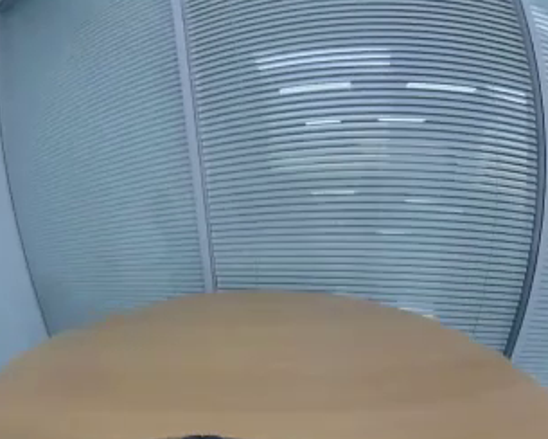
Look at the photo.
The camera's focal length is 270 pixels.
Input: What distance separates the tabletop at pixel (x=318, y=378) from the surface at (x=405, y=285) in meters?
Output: 0.578 meters
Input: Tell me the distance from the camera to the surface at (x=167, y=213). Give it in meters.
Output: 0.937 meters
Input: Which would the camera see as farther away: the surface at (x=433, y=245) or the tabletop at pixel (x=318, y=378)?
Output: The surface at (x=433, y=245)
